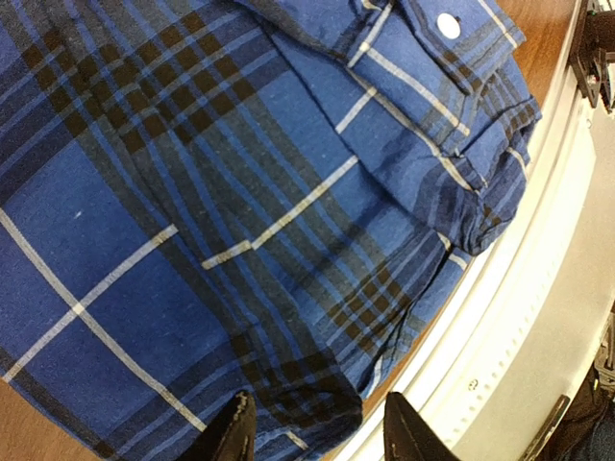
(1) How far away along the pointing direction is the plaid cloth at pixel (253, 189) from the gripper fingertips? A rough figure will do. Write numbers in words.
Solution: Forty-four millimetres
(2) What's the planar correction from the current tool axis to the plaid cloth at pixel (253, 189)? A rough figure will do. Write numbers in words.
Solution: Left: twenty-three millimetres, then up: fifty-seven millimetres
